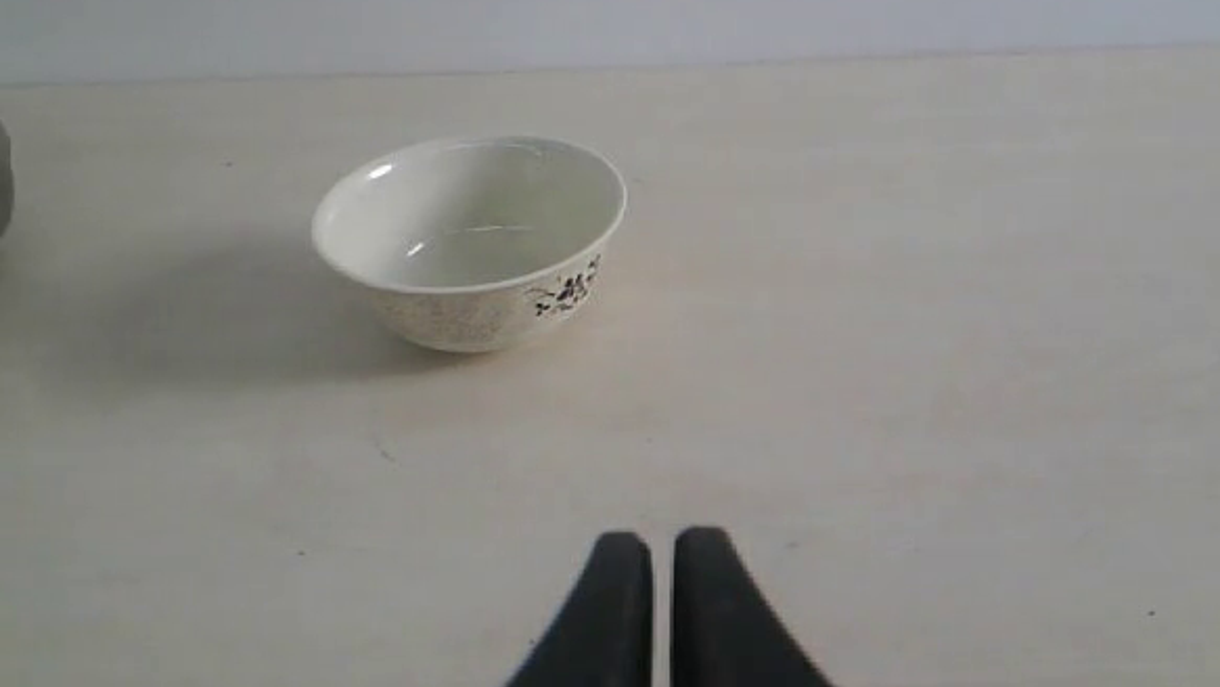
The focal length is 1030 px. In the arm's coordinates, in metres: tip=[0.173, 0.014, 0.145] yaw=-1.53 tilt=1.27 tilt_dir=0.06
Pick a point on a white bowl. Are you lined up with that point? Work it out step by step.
White bowl: at (471, 239)
Going straight down, the gripper lands: below the image
Offset right in the image ≈ -0.093 m
Offset up in the image ≈ 0.322 m
Image right, in the arm's axes = (cos(yaw), sin(yaw)) = (cos(-1.53), sin(-1.53)) = (0.041, -0.999)
Image up, in the arm's axes = (-sin(yaw), cos(yaw)) = (0.999, 0.041)
Move = offset right × image right + offset up × image up = -0.093 × (0.041, -0.999) + 0.322 × (0.999, 0.041) = (0.318, 0.106) m
New position = tip + move = (0.173, 0.014) + (0.318, 0.106) = (0.491, 0.120) m
Distance to move = √(0.318² + 0.106²) = 0.335 m
Lined up (within 0.02 m)? 0.335 ≥ 0.02, so no
